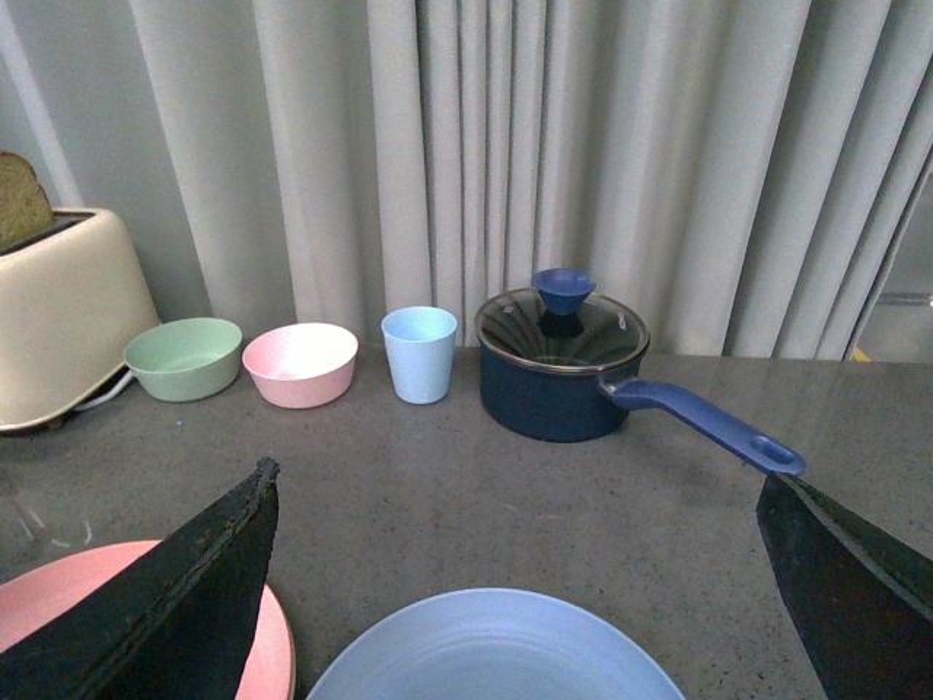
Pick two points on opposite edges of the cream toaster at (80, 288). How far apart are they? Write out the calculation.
Physical size ≈ 21.6 cm
Edge pixels: (80, 207), (80, 407)
Size in pixels = 407 - 207 = 200 px
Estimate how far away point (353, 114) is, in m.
0.598
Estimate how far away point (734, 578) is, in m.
0.421
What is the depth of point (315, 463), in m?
0.525
